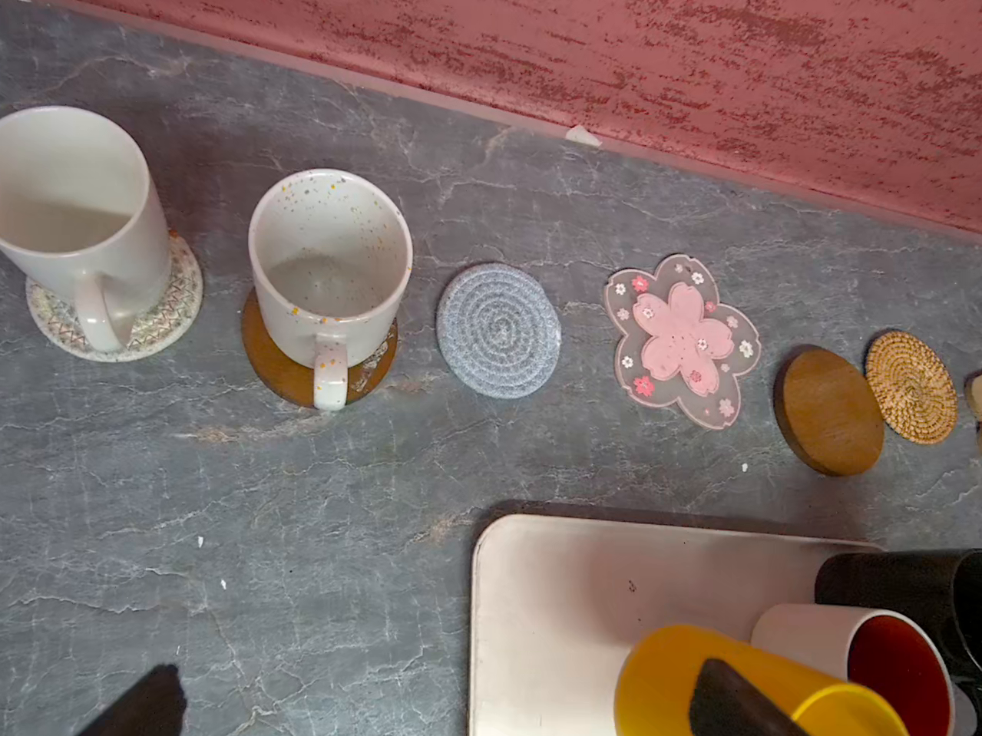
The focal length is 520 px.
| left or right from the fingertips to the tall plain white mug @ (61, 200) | left |
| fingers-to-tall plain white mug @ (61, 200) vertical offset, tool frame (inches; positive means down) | -1.8 |
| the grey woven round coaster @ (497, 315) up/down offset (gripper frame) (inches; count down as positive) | 1.8 |
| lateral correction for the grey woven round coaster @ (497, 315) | right |
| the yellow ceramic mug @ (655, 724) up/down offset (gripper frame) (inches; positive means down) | 5.8 |
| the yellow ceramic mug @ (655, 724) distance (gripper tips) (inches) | 7.8 |
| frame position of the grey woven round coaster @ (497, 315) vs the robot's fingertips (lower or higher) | higher |
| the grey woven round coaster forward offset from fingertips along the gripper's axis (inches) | 13.3 |
